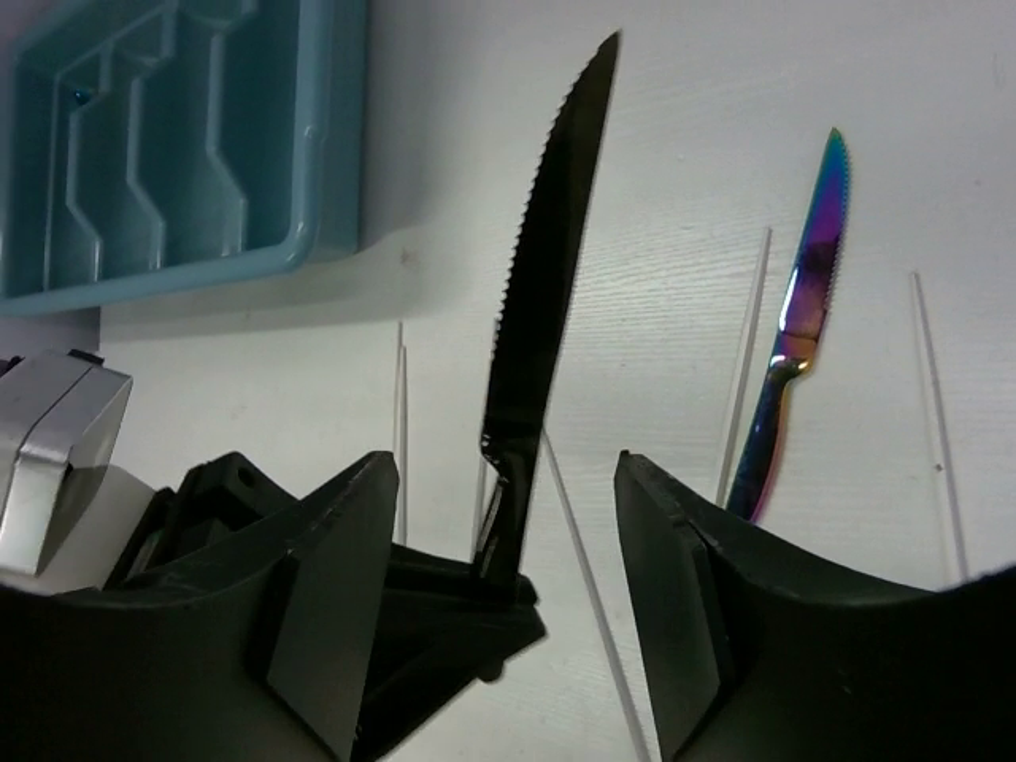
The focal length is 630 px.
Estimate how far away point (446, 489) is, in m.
0.42
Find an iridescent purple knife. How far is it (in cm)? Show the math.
Position in the image: (794, 350)
Edge pixels: (780, 322), (821, 333)
Apparent size = √((821 − 780)² + (333 − 322)²) = 42 px
Physical size ≈ 1.9 cm
Depth = focal length × physical size ÷ apparent size = 630 × 1.9 ÷ 42 = 28.5 cm
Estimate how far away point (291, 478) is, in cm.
50.9
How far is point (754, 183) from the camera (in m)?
0.32
